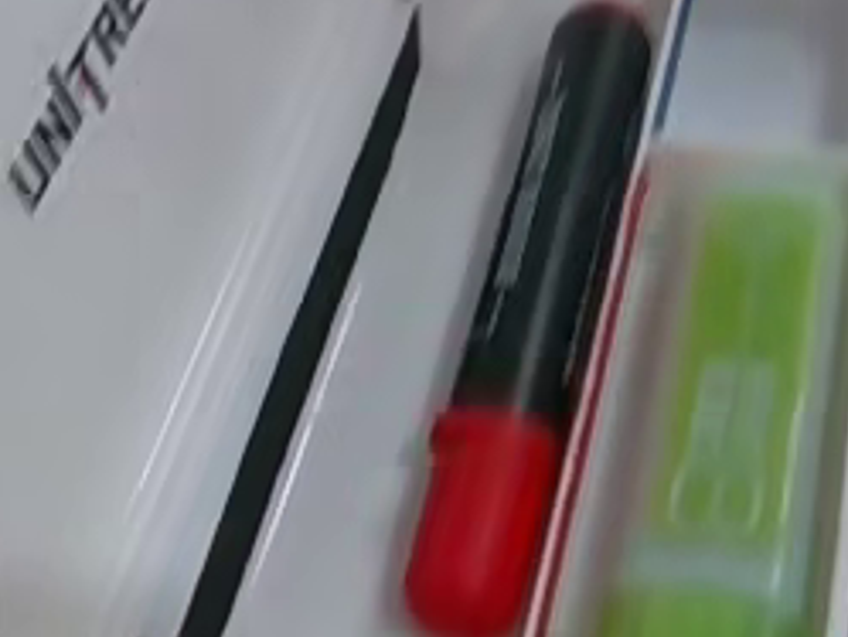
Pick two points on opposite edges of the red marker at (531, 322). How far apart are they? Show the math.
Real span ≈ 1.7 cm
Edge pixels: (476, 309), (585, 336)
Span in pixels = √((585 − 476)² + (336 − 309)²) = 112 px
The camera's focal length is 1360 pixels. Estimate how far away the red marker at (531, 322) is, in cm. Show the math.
Distance = focal length × real span ÷ span in pixels = 1360 × 1.7 ÷ 112 = 20.6 cm
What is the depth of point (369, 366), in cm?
22.2
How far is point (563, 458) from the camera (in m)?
0.201
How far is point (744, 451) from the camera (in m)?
0.192
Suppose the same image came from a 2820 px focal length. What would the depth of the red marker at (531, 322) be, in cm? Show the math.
Distance = focal length × real span ÷ span in pixels = 2820 × 1.7 ÷ 112 = 42.8 cm
